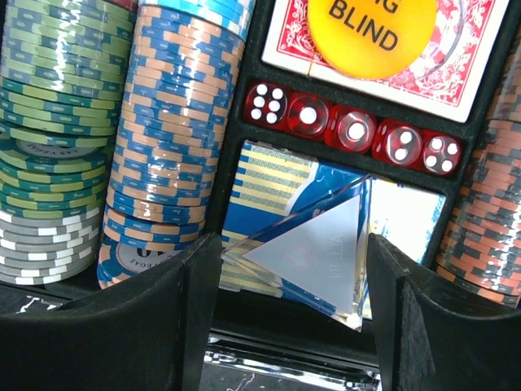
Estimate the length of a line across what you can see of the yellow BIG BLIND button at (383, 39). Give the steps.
Real span ≈ 4.4 cm
Endpoints: (313, 39), (429, 39)
Span in the image = 429 − 313 = 116 px
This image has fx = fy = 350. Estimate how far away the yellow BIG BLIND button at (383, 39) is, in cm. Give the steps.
Depth = focal length × real span / span in the image = 350 × 4.4 / 116 = 13.3 cm
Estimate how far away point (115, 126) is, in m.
0.142
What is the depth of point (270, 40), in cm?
14.0
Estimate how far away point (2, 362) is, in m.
0.046
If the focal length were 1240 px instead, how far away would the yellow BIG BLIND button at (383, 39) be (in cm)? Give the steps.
Depth = focal length × real span / span in the image = 1240 × 4.4 / 116 = 47.0 cm
